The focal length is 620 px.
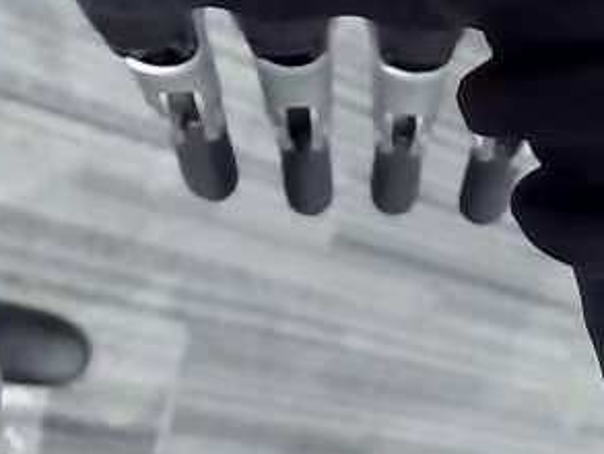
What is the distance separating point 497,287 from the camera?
29.95 inches

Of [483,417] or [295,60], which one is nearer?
[295,60]

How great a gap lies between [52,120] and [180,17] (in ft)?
1.757

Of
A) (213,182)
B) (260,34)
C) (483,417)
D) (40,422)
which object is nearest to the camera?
(260,34)

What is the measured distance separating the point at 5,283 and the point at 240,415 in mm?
253

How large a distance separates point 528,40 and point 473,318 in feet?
2.340

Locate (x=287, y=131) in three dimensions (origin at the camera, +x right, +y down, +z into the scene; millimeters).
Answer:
(-3, -24, 170)

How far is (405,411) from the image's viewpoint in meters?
0.702

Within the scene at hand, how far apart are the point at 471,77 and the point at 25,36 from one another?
606mm

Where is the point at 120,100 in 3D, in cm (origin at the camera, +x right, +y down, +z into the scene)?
(-16.8, -11.4, 63.3)

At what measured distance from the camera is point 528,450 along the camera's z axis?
29.76 inches

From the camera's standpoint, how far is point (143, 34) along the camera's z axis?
0.412 ft

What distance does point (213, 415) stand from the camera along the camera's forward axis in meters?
0.633

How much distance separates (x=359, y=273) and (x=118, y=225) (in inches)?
10.11

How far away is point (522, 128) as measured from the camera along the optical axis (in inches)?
2.96

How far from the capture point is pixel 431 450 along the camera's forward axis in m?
0.709

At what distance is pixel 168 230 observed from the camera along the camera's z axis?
2.086ft

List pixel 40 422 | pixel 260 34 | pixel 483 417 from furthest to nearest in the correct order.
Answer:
pixel 483 417 → pixel 40 422 → pixel 260 34

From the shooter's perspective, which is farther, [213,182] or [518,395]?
[518,395]

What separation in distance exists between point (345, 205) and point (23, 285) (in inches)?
12.96

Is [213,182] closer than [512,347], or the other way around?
[213,182]

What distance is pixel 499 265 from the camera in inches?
30.05

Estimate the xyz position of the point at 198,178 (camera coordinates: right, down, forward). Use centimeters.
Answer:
(-2.8, -1.2, 18.1)
